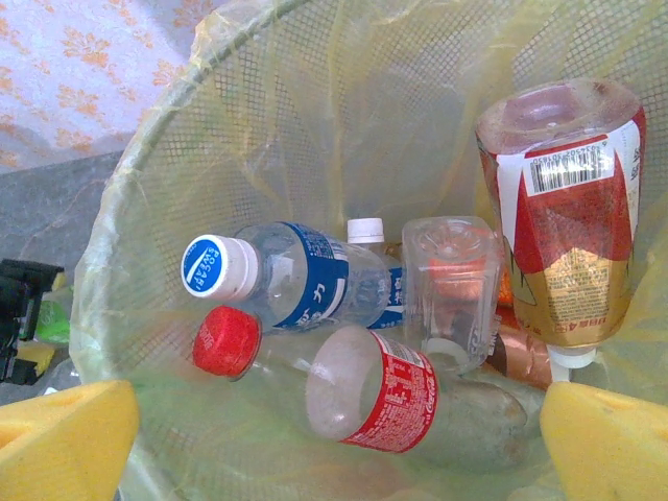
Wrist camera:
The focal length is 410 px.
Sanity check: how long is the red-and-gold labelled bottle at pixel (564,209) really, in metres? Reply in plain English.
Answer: Taking its longest dimension, the red-and-gold labelled bottle at pixel (564,209) measures about 0.143 metres.
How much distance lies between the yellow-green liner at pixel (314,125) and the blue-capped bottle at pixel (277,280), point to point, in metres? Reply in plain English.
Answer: The distance of the yellow-green liner at pixel (314,125) from the blue-capped bottle at pixel (277,280) is about 0.104 metres.
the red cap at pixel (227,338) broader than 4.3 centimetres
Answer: Nope.
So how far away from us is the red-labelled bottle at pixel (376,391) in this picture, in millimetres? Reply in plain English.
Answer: From where the picture was taken, the red-labelled bottle at pixel (376,391) is about 206 millimetres away.
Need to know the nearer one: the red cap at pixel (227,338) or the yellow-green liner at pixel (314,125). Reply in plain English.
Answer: The red cap at pixel (227,338) and the yellow-green liner at pixel (314,125) differ in depth, and the closer of them is the red cap.
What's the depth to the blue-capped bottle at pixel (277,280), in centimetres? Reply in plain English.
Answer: Relative to the camera, the blue-capped bottle at pixel (277,280) sits at a depth of 20.4 centimetres.
